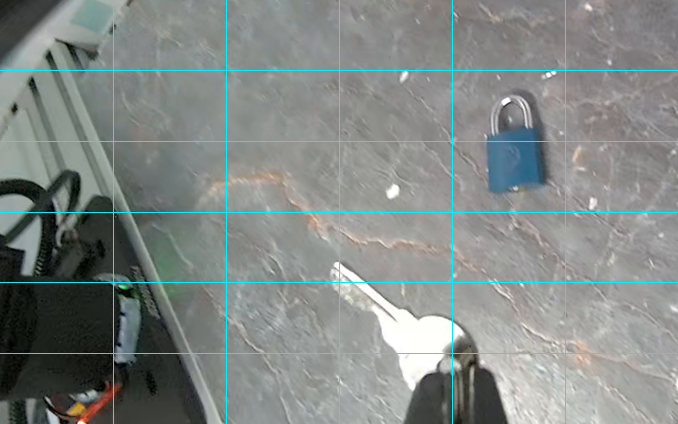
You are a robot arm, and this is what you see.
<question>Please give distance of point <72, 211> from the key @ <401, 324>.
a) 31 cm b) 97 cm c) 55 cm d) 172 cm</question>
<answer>a)</answer>
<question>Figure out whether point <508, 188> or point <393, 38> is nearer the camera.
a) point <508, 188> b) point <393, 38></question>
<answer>a)</answer>
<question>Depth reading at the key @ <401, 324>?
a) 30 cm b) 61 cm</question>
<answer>a)</answer>
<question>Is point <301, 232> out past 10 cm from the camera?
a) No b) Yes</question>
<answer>b)</answer>
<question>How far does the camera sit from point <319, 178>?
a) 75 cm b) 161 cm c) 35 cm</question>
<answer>c)</answer>
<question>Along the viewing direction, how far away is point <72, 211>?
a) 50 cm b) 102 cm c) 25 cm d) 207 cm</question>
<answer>a)</answer>
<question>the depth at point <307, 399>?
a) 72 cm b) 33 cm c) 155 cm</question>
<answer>b)</answer>
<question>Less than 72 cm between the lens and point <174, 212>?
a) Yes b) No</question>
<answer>a)</answer>
